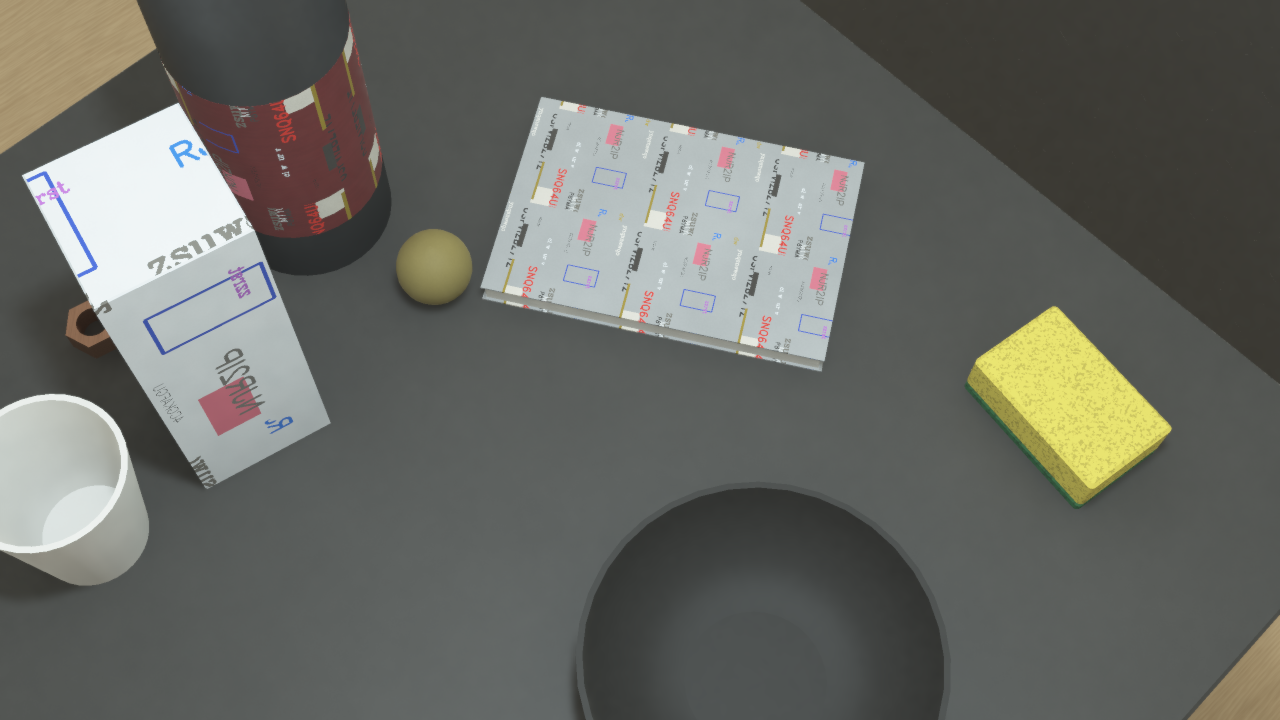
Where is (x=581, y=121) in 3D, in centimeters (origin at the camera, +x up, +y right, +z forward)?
(13.3, -3.3, 87.4)

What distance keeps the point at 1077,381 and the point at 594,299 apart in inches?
9.84

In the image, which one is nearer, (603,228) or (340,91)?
(340,91)

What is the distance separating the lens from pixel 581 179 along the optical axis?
2.814 feet

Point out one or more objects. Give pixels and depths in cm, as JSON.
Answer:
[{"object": "book", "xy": [676, 233], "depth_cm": 84.4}, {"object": "box", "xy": [182, 291], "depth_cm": 63.9}]

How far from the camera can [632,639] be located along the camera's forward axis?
0.744 meters

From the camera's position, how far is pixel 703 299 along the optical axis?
82.6cm

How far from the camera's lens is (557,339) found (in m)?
0.829

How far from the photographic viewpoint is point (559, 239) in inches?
33.10

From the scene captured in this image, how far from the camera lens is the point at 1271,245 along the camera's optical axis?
116.4 cm

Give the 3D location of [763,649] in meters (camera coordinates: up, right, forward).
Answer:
(-0.139, 0.059, 0.753)

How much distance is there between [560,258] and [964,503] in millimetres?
245

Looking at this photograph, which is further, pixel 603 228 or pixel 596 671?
pixel 603 228

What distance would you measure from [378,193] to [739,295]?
19.8 cm

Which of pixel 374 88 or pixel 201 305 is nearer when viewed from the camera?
pixel 201 305

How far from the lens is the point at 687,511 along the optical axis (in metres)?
0.747

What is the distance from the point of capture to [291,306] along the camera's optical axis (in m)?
0.835

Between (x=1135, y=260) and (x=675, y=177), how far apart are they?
0.590 metres
